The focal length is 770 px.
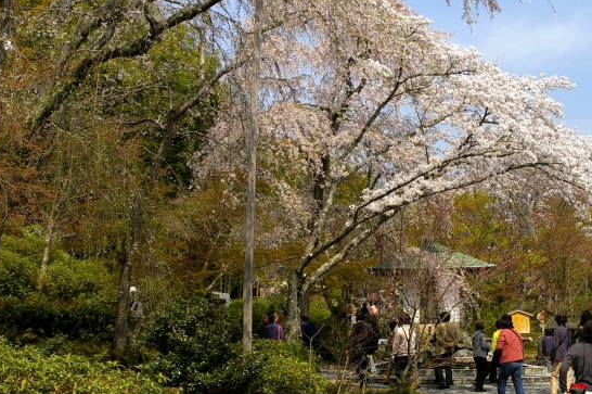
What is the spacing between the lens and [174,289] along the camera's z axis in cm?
1638

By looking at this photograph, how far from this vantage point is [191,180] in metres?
18.9

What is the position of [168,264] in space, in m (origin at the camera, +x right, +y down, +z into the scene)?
(-2.75, 1.46, 17.48)

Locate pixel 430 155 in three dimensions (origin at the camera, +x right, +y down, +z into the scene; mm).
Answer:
(2371, -723, 13419)

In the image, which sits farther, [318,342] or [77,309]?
[318,342]

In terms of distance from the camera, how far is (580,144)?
12.1 meters

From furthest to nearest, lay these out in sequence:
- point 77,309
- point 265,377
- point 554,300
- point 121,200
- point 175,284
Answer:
point 554,300 > point 175,284 > point 77,309 > point 121,200 > point 265,377

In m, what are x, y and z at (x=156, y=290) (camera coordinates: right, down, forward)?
(-2.65, 1.78, 15.45)

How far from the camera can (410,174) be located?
476 inches

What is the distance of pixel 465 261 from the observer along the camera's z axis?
18.3 m

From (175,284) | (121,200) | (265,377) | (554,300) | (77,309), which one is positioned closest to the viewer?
(265,377)

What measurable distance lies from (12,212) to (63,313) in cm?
345

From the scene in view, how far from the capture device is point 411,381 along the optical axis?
12222 millimetres

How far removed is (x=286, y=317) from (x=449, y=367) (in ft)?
14.2

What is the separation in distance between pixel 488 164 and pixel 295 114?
423cm

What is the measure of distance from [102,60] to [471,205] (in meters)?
12.6

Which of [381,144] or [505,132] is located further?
[381,144]

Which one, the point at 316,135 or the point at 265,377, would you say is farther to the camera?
the point at 316,135

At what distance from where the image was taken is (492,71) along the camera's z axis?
12.4 m

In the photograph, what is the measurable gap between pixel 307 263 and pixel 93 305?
4184mm

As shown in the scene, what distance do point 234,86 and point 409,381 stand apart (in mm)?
5408

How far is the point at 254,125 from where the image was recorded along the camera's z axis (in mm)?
8405

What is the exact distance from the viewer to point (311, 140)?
15.3 meters
